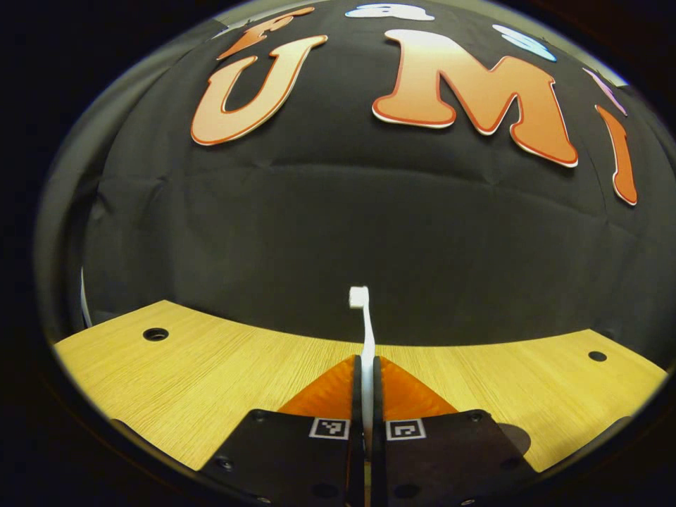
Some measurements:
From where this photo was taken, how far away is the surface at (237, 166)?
Looks like 32.7 centimeters.

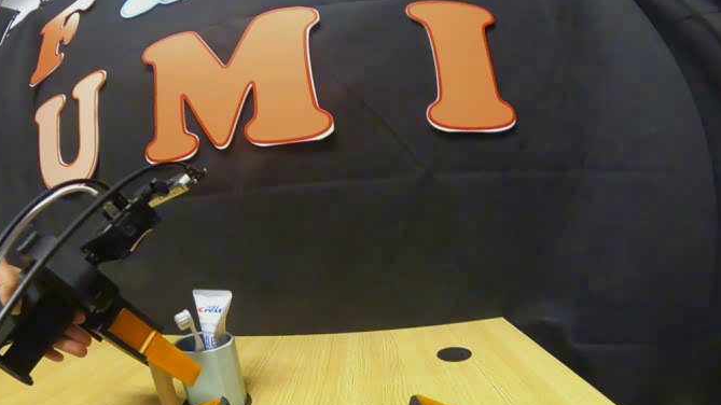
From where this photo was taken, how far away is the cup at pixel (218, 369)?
Looks like 30.2 centimeters.

